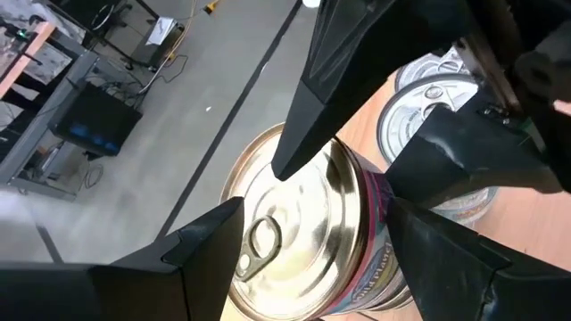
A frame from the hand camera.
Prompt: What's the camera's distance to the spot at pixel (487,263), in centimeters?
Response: 6.1 cm

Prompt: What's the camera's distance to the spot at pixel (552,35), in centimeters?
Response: 8.5 cm

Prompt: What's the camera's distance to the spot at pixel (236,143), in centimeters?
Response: 180.6 cm

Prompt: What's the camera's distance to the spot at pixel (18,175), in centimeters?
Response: 225.8 cm

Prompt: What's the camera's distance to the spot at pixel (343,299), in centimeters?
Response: 11.0 cm

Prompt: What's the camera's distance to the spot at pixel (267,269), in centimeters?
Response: 12.2 cm

